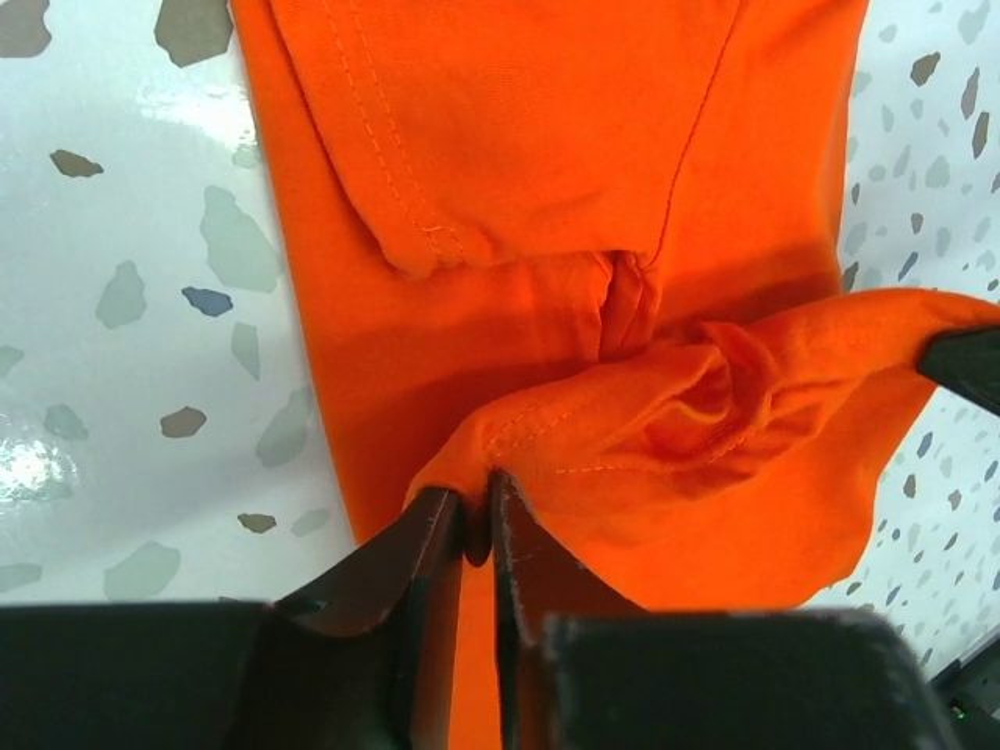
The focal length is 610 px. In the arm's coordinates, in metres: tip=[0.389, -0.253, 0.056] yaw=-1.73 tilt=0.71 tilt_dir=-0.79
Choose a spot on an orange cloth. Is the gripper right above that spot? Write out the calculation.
Orange cloth: pixel (560, 211)
Going straight down, the gripper lands at: (476, 480)
Gap right in the image: about 0.034 m
Gap up in the image: about 0.063 m
Image right, in the arm's axes = (cos(yaw), sin(yaw)) = (cos(-1.73), sin(-1.73)) = (-0.159, -0.987)
Image up, in the arm's axes = (-sin(yaw), cos(yaw)) = (0.987, -0.159)
Move = gap right * image right + gap up * image up = 0.034 * (-0.159, -0.987) + 0.063 * (0.987, -0.159) = (0.057, -0.044) m
Target = tip + move = (0.389, -0.253) + (0.057, -0.044) = (0.446, -0.297) m
Length of the move = sqrt(0.057^2 + (-0.044)^2) = 0.072 m
Lined up (within 0.02 m)? 0.072 >= 0.02, so no
